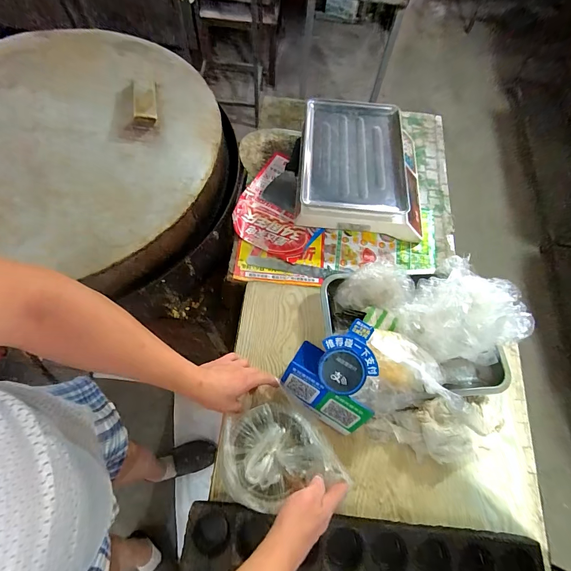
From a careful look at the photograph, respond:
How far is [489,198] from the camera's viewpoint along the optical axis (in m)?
2.04

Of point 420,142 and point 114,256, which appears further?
point 420,142

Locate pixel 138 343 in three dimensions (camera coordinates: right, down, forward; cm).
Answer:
(-18.9, 7.5, 42.3)

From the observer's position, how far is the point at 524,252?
68.37 inches

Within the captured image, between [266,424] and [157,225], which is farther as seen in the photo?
[157,225]

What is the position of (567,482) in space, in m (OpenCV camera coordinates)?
(1.077, 0.753, 1.257)

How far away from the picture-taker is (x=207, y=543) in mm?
537

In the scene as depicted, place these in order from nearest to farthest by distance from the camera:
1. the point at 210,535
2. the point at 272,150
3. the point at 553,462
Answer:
the point at 210,535
the point at 272,150
the point at 553,462

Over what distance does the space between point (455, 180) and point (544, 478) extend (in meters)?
1.68

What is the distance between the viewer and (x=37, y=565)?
27.9 centimetres

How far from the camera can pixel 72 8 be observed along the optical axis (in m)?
1.76

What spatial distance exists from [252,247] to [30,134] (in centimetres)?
48.1

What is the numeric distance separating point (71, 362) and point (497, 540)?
728mm

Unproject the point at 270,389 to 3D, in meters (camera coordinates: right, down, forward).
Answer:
(-0.030, 0.206, 0.650)

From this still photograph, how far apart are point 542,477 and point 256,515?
134.0 centimetres

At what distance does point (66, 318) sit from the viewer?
14.04 inches

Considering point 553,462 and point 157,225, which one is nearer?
point 157,225

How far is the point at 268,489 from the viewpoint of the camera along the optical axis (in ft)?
1.78

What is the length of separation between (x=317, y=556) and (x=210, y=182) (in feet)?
2.37

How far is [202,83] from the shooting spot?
80.4cm

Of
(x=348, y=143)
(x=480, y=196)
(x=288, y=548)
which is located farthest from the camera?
(x=480, y=196)

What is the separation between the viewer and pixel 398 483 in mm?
604

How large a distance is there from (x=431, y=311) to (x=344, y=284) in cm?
17.7
